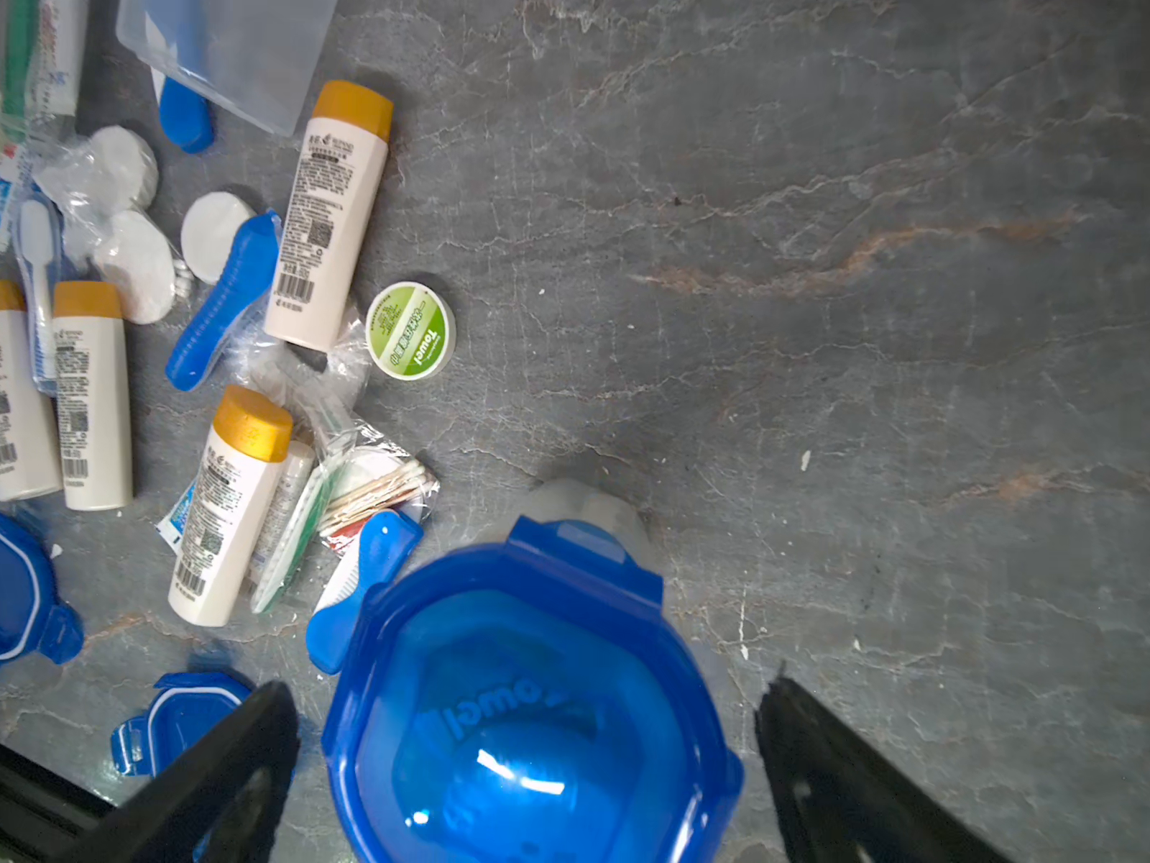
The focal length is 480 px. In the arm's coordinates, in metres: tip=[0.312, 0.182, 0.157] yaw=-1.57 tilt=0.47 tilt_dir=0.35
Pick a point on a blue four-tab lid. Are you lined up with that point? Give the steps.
Blue four-tab lid: pixel (522, 735)
Spot straight below the gripper: (533, 701)
Offset right in the image ~ -0.003 m
Offset up in the image ~ -0.006 m
Image right, in the arm's axes = (cos(yaw), sin(yaw)) = (cos(-1.57), sin(-1.57)) = (0.001, -1.000)
Image up, in the arm's axes = (-sin(yaw), cos(yaw)) = (1.000, 0.001)
Move = offset right * image right + offset up * image up = -0.003 * (0.001, -1.000) + (-0.006) * (1.000, 0.001) = (-0.006, 0.003) m
New position = tip + move = (0.312, 0.182) + (-0.006, 0.003) = (0.306, 0.185) m
Length of the move = sqrt((-0.006)**2 + 0.003**2) = 0.007 m
Lined up (within 0.02 m)? 0.007 < 0.02, so yes
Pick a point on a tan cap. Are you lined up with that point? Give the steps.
Tan cap: pixel (349, 103)
Spot straight below the gripper: (533, 701)
Offset right in the image ~ -0.111 m
Offset up in the image ~ 0.192 m
Image right, in the arm's axes = (cos(yaw), sin(yaw)) = (cos(-1.57), sin(-1.57)) = (0.001, -1.000)
Image up, in the arm's axes = (-sin(yaw), cos(yaw)) = (1.000, 0.001)
Move = offset right * image right + offset up * image up = -0.111 * (0.001, -1.000) + 0.192 * (1.000, 0.001) = (0.192, 0.111) m
New position = tip + move = (0.312, 0.182) + (0.192, 0.111) = (0.504, 0.293) m
Length of the move = sqrt(0.192**2 + 0.111**2) = 0.222 m
Lined up (within 0.02 m)? 0.222 >= 0.02, so no
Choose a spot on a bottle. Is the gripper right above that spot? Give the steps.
Bottle: pixel (339, 169)
Spot straight below the gripper: (533, 701)
Offset right in the image ~ -0.115 m
Offset up in the image ~ 0.163 m
Image right, in the arm's axes = (cos(yaw), sin(yaw)) = (cos(-1.57), sin(-1.57)) = (0.001, -1.000)
Image up, in the arm's axes = (-sin(yaw), cos(yaw)) = (1.000, 0.001)
Move = offset right * image right + offset up * image up = -0.115 * (0.001, -1.000) + 0.163 * (1.000, 0.001) = (0.163, 0.115) m
New position = tip + move = (0.312, 0.182) + (0.163, 0.115) = (0.475, 0.297) m
Length of the move = sqrt(0.163**2 + 0.115**2) = 0.199 m
Lined up (within 0.02 m)? 0.199 >= 0.02, so no
